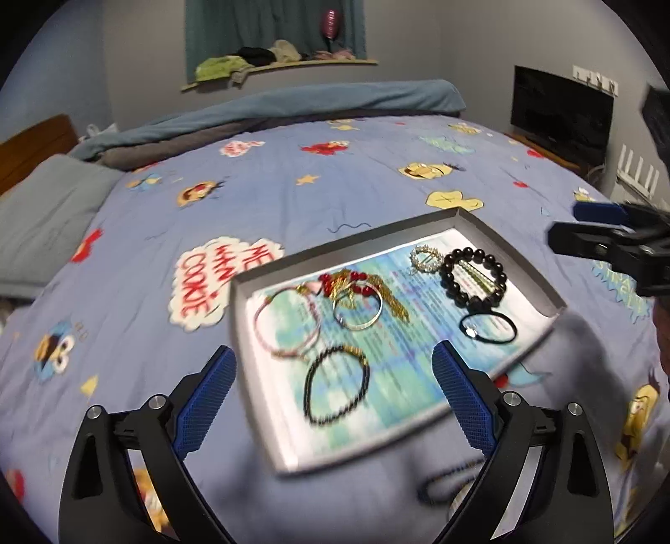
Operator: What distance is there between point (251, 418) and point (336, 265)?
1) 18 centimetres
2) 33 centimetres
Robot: 1
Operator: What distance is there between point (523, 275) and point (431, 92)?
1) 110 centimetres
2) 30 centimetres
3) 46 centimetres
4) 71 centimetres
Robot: 1
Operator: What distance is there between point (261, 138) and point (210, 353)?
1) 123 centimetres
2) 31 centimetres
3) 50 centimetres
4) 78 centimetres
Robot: 4
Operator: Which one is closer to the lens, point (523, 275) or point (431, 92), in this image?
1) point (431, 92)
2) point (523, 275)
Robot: 2
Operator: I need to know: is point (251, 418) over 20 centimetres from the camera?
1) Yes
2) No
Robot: 2
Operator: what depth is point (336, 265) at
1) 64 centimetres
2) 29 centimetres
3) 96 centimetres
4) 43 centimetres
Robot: 2
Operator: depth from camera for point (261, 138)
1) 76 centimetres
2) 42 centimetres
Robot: 1
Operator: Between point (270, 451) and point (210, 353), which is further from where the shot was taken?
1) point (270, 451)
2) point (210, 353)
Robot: 2
